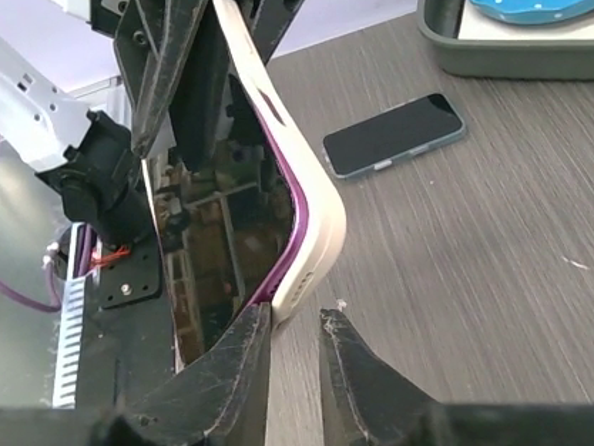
Say the depth of the surface at x=378, y=305. Answer: 0.501 m from the camera.
I'd like the distance from the camera to the surface at x=200, y=227. Answer: I'd say 0.211 m.
The surface at x=433, y=251 and the surface at x=529, y=33: which one is nearer to the camera? Answer: It looks like the surface at x=433, y=251 is nearer.
How far does the surface at x=426, y=69 lie from the point of view of this shot? Answer: That's 0.670 m.
